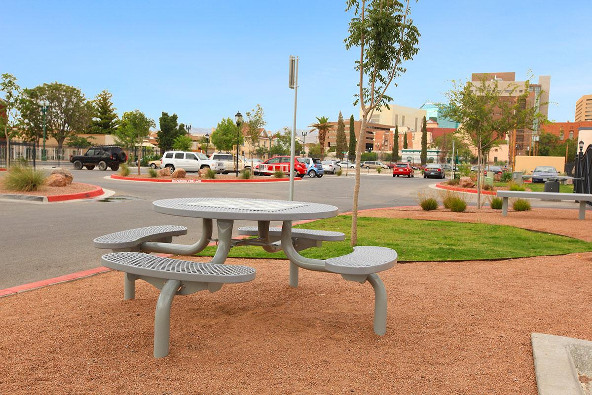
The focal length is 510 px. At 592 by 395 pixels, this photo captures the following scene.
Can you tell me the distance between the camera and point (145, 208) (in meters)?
12.8

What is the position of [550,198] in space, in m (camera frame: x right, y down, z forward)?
(6.34, 0.03, 12.62)

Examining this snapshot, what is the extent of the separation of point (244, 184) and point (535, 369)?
2226cm

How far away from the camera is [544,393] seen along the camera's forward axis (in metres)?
2.77

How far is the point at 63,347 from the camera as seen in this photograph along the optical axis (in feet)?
11.0

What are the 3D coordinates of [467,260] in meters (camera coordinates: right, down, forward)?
(2.25, 0.83, 6.64)

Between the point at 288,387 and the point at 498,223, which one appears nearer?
the point at 288,387

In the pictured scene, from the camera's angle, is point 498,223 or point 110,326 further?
point 498,223

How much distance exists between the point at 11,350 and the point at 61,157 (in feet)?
205

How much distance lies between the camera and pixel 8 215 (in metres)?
10.6

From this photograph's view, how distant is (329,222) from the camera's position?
10.4 m

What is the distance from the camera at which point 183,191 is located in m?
19.0

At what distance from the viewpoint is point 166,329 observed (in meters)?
3.21

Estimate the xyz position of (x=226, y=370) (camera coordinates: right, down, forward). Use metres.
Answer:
(-0.42, 1.04, 3.04)

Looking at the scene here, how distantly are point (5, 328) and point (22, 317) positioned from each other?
0.92 feet

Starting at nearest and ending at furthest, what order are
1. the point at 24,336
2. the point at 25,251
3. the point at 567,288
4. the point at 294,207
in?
the point at 24,336 → the point at 294,207 → the point at 567,288 → the point at 25,251

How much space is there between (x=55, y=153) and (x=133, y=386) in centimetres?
6492

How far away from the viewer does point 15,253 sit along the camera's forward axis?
6.72 meters

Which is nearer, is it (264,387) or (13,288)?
(264,387)

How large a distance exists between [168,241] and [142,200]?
10508 millimetres

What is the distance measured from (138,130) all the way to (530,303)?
31479 mm

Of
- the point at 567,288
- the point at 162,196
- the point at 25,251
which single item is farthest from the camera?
the point at 162,196

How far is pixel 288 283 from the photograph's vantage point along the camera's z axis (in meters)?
5.25
